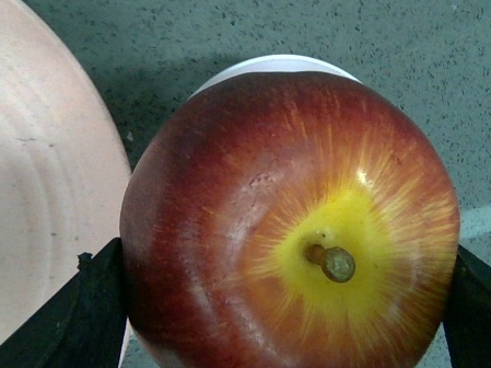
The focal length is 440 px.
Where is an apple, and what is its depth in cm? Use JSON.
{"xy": [290, 220], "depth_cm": 7.9}
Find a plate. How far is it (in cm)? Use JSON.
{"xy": [9, 165], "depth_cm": 16.2}
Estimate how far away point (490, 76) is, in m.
0.281
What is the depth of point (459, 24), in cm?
27.4
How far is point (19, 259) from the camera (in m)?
0.164
